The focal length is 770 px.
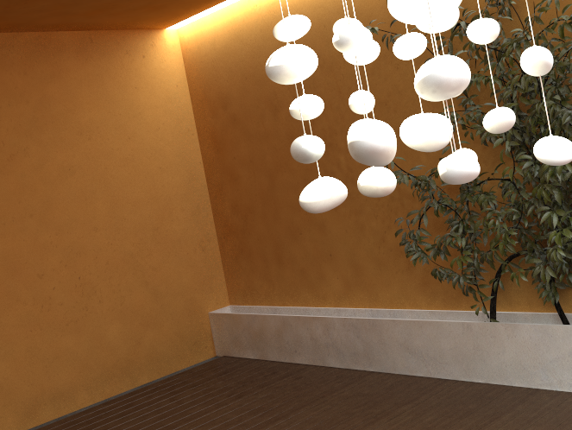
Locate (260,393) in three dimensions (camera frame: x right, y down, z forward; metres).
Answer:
(-0.18, 1.27, 5.58)

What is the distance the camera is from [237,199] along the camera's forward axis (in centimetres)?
679

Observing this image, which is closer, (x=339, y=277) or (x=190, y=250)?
(x=339, y=277)

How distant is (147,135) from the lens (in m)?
6.72

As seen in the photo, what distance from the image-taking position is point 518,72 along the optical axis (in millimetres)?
4173

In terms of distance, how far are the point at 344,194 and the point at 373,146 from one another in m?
0.39

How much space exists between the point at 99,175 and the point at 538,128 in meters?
3.69

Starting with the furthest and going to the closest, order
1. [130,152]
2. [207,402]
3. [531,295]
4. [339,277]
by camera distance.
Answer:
[130,152] → [339,277] → [207,402] → [531,295]

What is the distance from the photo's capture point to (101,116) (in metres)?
6.45

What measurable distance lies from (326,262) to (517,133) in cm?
224

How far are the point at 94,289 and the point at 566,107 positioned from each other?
13.0ft

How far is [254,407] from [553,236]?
7.90 ft

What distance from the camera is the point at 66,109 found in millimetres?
6249

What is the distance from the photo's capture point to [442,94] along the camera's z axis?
1396 millimetres

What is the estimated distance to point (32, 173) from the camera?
6.03m

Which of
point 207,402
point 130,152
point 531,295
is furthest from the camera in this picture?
point 130,152

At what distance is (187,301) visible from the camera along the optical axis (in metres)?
6.88

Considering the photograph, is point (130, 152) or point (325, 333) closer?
point (325, 333)

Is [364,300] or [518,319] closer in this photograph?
[518,319]

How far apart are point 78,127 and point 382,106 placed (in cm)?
257

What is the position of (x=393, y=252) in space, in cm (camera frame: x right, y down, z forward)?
(78, 27, 554)

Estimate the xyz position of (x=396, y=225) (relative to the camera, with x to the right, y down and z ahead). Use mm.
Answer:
(792, 76, 5473)

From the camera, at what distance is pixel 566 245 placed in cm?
430
